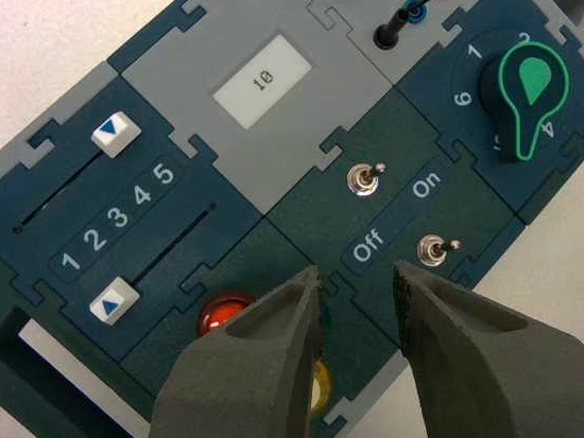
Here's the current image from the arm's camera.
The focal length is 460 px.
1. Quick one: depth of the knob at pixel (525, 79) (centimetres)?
About 24.1 cm.
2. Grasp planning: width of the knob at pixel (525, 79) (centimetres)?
About 4.5 cm.
